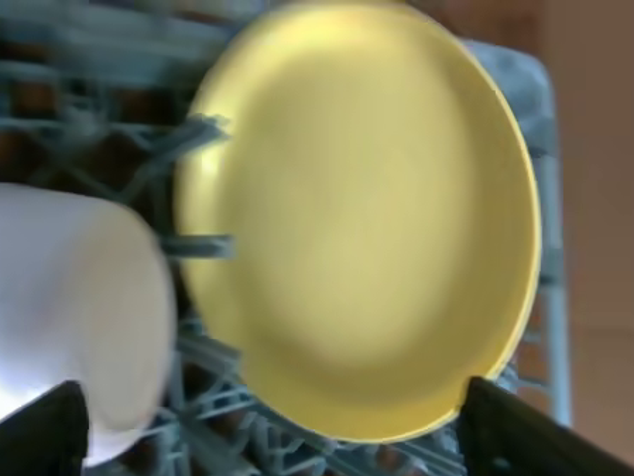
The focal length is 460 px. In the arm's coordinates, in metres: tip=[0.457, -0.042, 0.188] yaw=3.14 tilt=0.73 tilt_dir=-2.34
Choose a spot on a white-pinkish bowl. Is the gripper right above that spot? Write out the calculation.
White-pinkish bowl: pixel (16, 332)
Spot straight below the gripper: (133, 356)
Error right in the image ≈ -0.043 m
Error up in the image ≈ 0.013 m
Image right, in the arm's axes = (cos(yaw), sin(yaw)) = (cos(3.14), sin(3.14)) = (-1.000, 0.002)
Image up, in the arm's axes = (-sin(yaw), cos(yaw)) = (-0.002, -1.000)
Move = error right · image right + error up · image up = -0.043 · (-1.000, 0.002) + 0.013 · (-0.002, -1.000) = (0.043, -0.013) m
Target = tip + move = (0.457, -0.042) + (0.043, -0.013) = (0.500, -0.055) m
Distance to move = √(0.043² + (-0.013)²) = 0.045 m
Lined up (within 0.02 m)? 0.045 ≥ 0.02, so no
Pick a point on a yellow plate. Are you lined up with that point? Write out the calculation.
Yellow plate: pixel (362, 212)
Spot straight below the gripper: (133, 356)
Error right in the image ≈ 0.107 m
Error up in the image ≈ 0.064 m
Image right, in the arm's axes = (cos(yaw), sin(yaw)) = (cos(3.14), sin(3.14)) = (-1.000, 0.002)
Image up, in the arm's axes = (-sin(yaw), cos(yaw)) = (-0.002, -1.000)
Move = error right · image right + error up · image up = 0.107 · (-1.000, 0.002) + 0.064 · (-0.002, -1.000) = (-0.107, -0.064) m
Target = tip + move = (0.457, -0.042) + (-0.107, -0.064) = (0.350, -0.106) m
Distance to move = √((-0.107)² + (-0.064)²) = 0.125 m
Lined up (within 0.02 m)? 0.125 ≥ 0.02, so no
